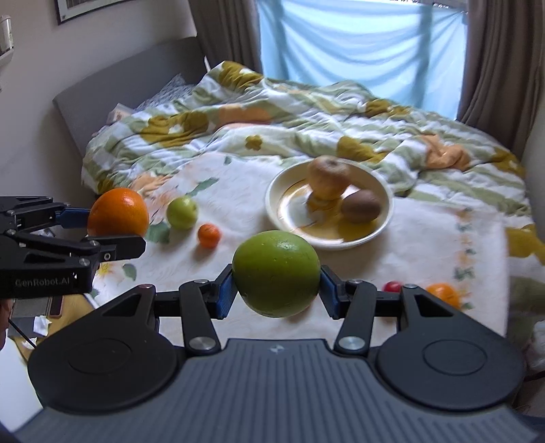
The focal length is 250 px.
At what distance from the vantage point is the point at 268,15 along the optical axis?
130.9 centimetres

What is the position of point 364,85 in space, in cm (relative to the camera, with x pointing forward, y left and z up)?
(135.2, -54.2, 75.5)

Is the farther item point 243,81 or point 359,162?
point 243,81

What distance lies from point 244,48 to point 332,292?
5.530ft

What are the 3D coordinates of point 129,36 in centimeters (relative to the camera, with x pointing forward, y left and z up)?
(104.6, 86.0, 101.5)

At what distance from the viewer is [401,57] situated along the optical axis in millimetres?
1129

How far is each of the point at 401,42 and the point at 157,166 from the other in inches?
55.46

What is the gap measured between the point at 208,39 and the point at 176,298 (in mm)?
1840

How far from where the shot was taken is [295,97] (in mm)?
995

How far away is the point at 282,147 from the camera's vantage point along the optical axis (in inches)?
33.49

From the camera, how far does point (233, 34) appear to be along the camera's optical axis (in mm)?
1307

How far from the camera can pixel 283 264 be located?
112 mm

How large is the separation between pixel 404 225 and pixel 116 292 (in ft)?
1.487

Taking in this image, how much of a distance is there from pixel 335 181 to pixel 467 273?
24.5 cm

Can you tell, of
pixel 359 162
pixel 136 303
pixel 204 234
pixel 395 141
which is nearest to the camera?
pixel 136 303

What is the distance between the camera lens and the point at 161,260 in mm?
355

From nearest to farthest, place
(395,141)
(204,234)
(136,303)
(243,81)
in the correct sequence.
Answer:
(136,303) < (204,234) < (395,141) < (243,81)

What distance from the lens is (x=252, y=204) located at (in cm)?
42.4

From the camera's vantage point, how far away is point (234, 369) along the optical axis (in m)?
0.048

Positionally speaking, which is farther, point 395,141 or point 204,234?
point 395,141

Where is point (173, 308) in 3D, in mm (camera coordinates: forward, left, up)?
(84, 38, -37)

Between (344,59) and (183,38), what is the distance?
106.0cm

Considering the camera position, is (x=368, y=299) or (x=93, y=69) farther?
(x=93, y=69)
